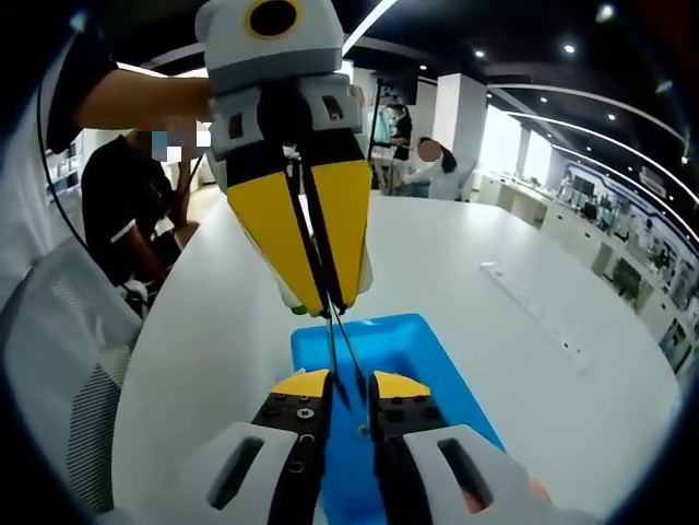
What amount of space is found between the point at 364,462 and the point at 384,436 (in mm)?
122

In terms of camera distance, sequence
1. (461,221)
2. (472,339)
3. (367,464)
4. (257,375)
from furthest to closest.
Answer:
1. (461,221)
2. (472,339)
3. (257,375)
4. (367,464)

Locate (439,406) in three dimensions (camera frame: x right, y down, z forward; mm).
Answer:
(77, 121, 166)

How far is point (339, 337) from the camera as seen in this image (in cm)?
19.2

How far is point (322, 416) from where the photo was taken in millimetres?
71

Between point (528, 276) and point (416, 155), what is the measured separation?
2239 mm

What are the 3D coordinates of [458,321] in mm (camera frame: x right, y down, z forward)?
(141, 71, 280)

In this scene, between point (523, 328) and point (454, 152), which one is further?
point (454, 152)

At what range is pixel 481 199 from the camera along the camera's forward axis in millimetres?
2751

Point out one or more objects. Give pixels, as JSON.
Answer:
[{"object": "tweezers", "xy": [333, 350]}]

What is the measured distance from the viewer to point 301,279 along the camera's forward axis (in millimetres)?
62

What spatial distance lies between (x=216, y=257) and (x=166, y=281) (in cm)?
10.3

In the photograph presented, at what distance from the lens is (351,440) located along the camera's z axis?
0.149m

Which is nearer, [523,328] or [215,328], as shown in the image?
[215,328]

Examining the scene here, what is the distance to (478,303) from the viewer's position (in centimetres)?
31.4

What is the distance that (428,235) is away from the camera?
0.508 meters

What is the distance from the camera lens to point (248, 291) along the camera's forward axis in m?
0.294

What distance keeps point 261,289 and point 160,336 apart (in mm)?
158
